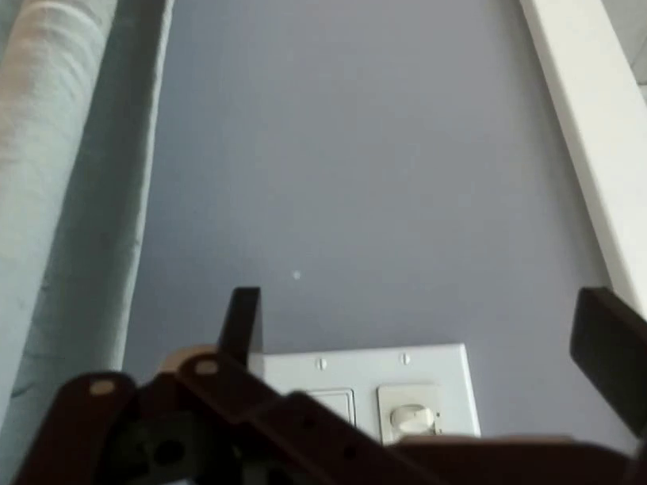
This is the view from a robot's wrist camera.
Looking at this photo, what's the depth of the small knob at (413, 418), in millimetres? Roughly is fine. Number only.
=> 291
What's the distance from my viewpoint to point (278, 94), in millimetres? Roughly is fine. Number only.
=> 411
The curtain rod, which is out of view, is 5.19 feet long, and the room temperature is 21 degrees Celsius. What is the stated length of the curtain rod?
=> 5.19 feet
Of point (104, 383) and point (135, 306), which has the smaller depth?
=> point (104, 383)
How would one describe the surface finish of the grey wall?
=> Plain and mostly smooth
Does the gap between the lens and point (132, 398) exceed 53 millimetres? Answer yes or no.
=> Yes
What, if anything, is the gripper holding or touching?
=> The gripper does not appear to be holding anything.
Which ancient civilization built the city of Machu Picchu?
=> The Inca civilization
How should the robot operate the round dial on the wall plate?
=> It should grip the dial lightly by its sides and rotate it gently without pulling it outward.
